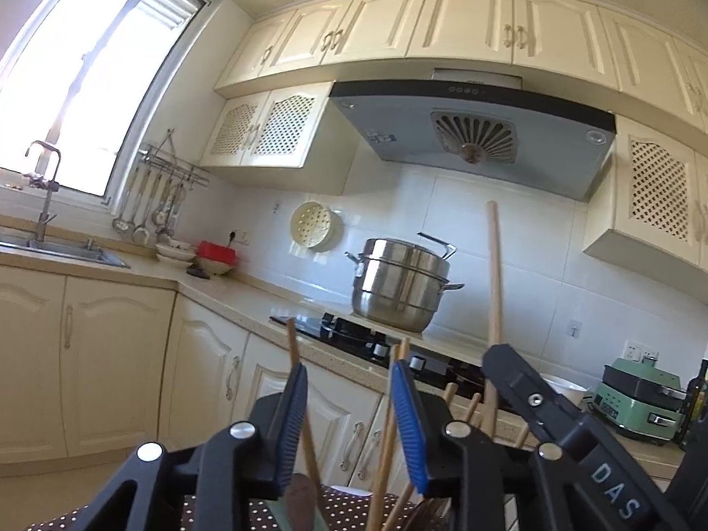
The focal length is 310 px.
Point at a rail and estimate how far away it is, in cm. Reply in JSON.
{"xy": [172, 166], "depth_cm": 134.2}
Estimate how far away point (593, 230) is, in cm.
81.1
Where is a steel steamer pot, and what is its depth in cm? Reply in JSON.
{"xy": [403, 283], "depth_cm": 88.2}
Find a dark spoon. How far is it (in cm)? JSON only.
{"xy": [307, 527], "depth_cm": 11.6}
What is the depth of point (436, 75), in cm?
86.2
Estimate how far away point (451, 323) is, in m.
1.147
